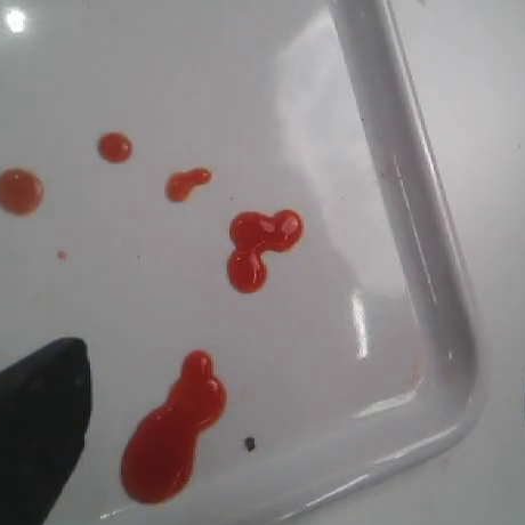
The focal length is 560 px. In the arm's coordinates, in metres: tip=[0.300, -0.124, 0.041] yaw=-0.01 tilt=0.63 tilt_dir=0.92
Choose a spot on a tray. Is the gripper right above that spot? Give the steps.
Tray: pixel (349, 362)
Spot straight below the gripper: (242, 377)
Offset right in the image ≈ 0.035 m
Offset up in the image ≈ 0.004 m
Image right, in the arm's axes = (cos(yaw), sin(yaw)) = (cos(-0.01), sin(-0.01)) = (1.000, -0.010)
Image up, in the arm's axes = (-sin(yaw), cos(yaw)) = (0.010, 1.000)
Move = offset right × image right + offset up × image up = 0.035 × (1.000, -0.010) + 0.004 × (0.010, 1.000) = (0.035, 0.004) m
Target = tip + move = (0.300, -0.124) + (0.035, 0.004) = (0.335, -0.120) m
Length of the move = √(0.035² + 0.004²) = 0.035 m
Lined up (within 0.02 m)? 0.035 ≥ 0.02, so no
